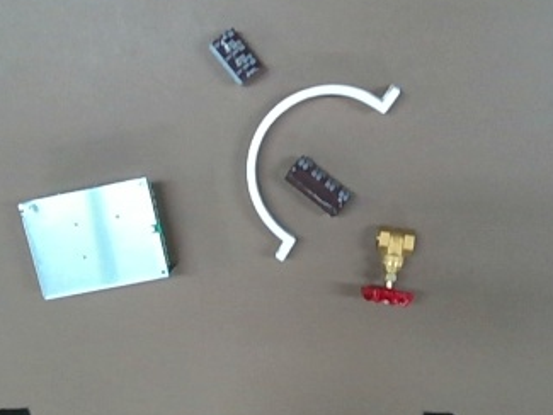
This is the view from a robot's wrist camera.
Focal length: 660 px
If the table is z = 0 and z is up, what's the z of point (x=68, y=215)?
0.032m

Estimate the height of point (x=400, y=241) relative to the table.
0.024m

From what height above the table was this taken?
0.648m

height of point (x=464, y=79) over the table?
0.000m

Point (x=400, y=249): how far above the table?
0.024m

